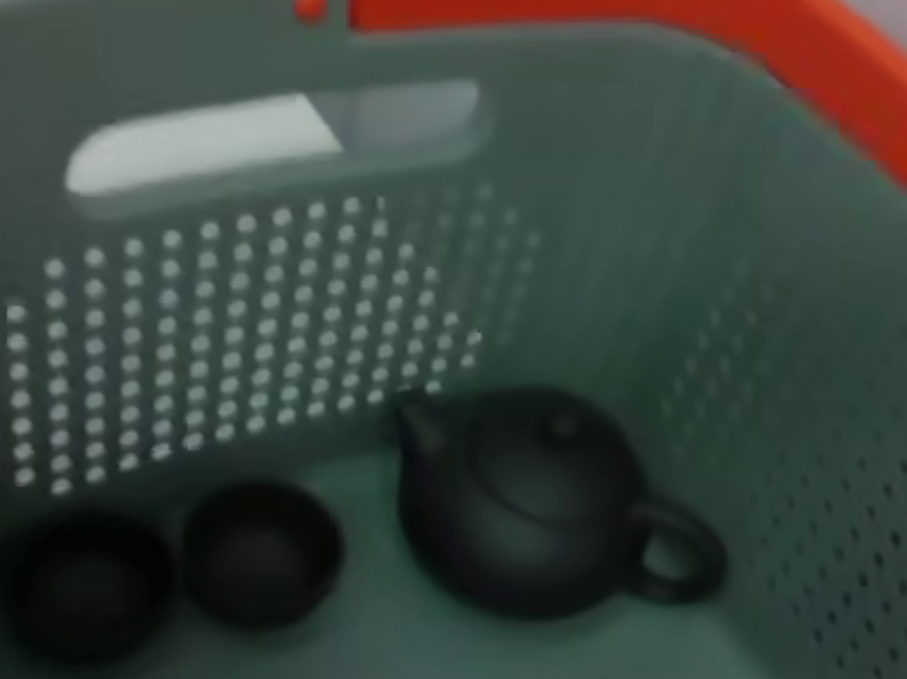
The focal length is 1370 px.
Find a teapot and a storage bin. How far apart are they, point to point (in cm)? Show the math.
Teapot: at (530, 510), depth: about 40.3 cm
Storage bin: at (711, 216), depth: about 39.2 cm
Offset across the image: about 9.9 cm
Depth offset = 40.3 - 39.2 = 1.1 cm
Distance = sqrt(offset across the image^2 + depth offset^2) = sqrt(9.9^2 + 1.1^2) = 10.0 cm
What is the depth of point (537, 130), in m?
0.375
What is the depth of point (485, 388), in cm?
44.7
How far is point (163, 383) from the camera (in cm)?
38.4
